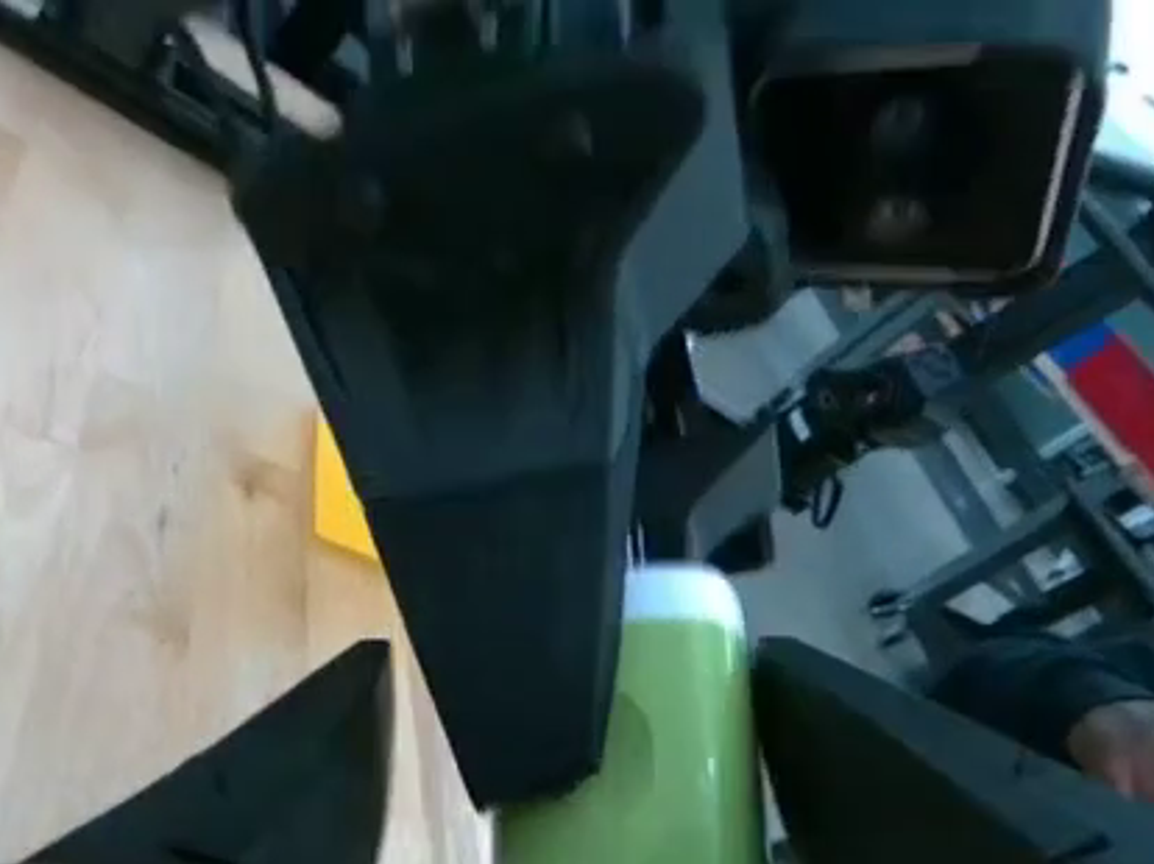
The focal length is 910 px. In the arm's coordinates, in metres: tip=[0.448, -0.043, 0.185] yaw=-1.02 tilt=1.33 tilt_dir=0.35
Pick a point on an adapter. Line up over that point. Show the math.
Adapter: pixel (662, 739)
Going straight down, the gripper lands: below the image
Gap right in the image ≈ 0.002 m
Gap up in the image ≈ -0.016 m (measured in the arm's xy plane; from this camera angle, the point appears above the landing spot)
Image right, in the arm's axes = (cos(yaw), sin(yaw)) = (cos(-1.02), sin(-1.02)) = (0.523, -0.852)
Image up, in the arm's axes = (-sin(yaw), cos(yaw)) = (0.852, 0.523)
Move = gap right × image right + gap up × image up = 0.002 × (0.523, -0.852) + (-0.016) × (0.852, 0.523) = (-0.013, -0.010) m
Goal = tip + move = (0.448, -0.043) + (-0.013, -0.010) = (0.435, -0.053) m
Distance to move = √((-0.013)² + (-0.010)²) = 0.016 m
Lined up to begin with (within 0.02 m)? 0.016 < 0.02, so yes
